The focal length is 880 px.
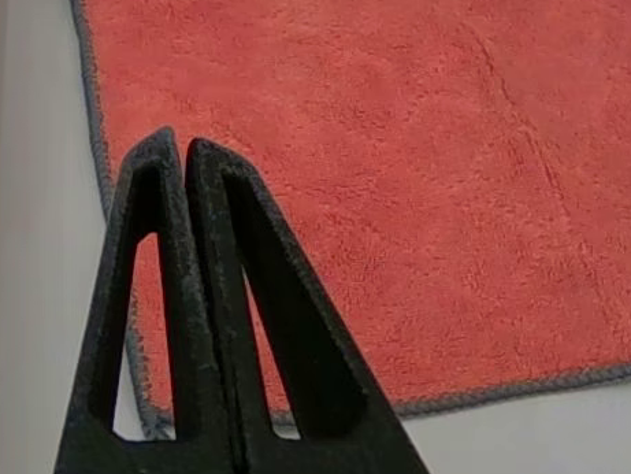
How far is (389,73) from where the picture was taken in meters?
0.31

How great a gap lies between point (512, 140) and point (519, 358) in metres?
0.08

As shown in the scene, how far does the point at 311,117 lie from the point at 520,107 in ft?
0.23

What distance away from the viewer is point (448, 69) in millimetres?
315

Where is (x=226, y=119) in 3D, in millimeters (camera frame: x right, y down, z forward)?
(-29, -38, 289)

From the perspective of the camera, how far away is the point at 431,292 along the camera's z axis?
0.27 meters

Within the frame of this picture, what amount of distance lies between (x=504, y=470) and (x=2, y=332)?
14.6cm

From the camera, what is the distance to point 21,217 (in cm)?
27.1

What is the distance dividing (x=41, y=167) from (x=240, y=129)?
0.219 ft

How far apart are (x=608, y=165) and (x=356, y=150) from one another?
0.264 feet

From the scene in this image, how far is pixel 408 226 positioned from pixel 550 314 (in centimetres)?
4.7

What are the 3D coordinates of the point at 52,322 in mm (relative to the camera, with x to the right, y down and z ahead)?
(-78, 26, 257)

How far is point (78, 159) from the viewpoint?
284 millimetres

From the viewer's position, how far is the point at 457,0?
33.1 cm

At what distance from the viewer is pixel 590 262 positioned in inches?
11.32

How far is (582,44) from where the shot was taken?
33.2 cm

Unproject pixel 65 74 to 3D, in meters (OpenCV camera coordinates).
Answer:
(-0.088, -0.057, 0.300)

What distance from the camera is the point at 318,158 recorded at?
289 mm
